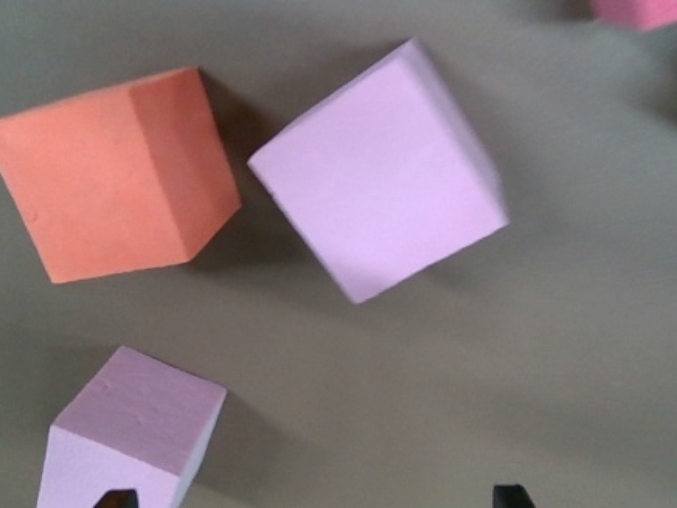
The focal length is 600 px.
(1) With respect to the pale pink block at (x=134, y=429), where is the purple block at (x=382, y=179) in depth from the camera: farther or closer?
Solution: closer
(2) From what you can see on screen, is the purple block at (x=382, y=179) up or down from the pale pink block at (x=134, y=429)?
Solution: up
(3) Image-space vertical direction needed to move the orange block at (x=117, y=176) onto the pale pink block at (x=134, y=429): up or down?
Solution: down
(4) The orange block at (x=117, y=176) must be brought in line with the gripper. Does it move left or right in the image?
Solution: right
